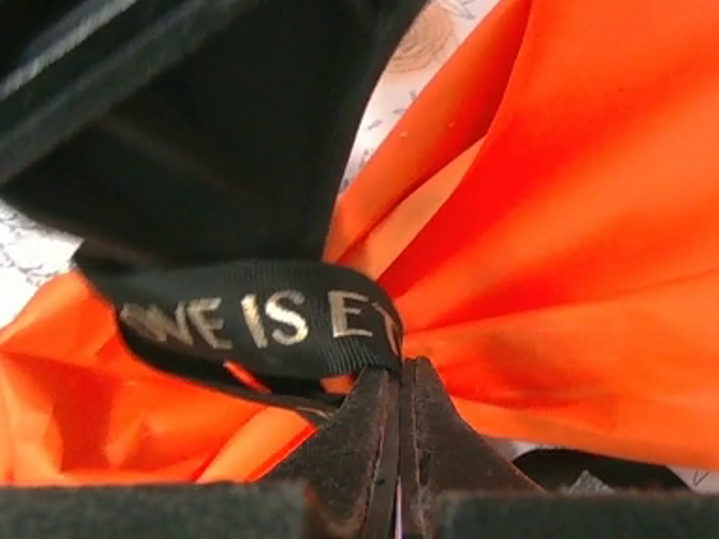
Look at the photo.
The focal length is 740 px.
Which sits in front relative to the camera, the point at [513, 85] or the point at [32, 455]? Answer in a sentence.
It looks like the point at [32, 455] is nearer.
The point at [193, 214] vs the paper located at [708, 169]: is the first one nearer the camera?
yes
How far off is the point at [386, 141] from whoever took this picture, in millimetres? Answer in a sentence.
I'd estimate 240 millimetres.
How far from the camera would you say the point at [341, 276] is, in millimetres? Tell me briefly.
Depth: 144 millimetres.
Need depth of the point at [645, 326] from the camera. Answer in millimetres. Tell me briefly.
About 210 millimetres.
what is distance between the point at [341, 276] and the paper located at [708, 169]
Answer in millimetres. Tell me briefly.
roughly 140 millimetres
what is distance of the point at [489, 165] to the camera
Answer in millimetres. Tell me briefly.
Somewhere near 232 millimetres.
